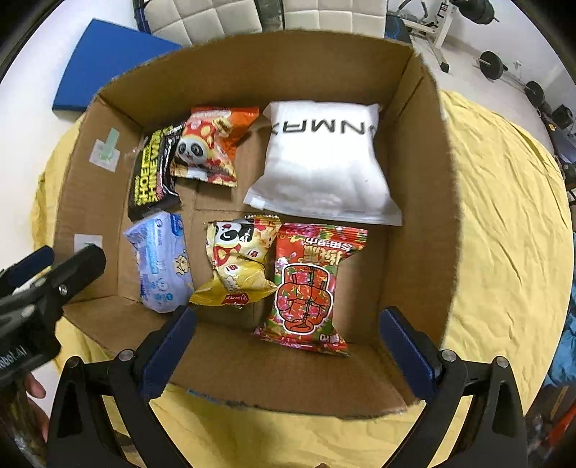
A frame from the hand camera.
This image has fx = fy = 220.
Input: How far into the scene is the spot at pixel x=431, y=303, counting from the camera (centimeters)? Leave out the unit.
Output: 11.1
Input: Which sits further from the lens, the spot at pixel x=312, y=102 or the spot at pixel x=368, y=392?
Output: spot at pixel x=312, y=102
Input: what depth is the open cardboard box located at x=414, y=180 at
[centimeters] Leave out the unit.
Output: 14.8
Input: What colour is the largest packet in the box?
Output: White
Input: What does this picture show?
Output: It shows a view down into an open box holding several colourful packets and a larger white one, with black gripper parts at the edges.
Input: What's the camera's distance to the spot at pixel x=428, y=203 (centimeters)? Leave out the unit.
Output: 12.7
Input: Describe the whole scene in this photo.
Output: An open brown box sits on a pale yellow, wood-grained surface, with six packets lying inside it, including a larger white one. Black gripper parts reach in from the left and the bottom of the view. Other things, including a dark blue object and some black weights, show around the edges.
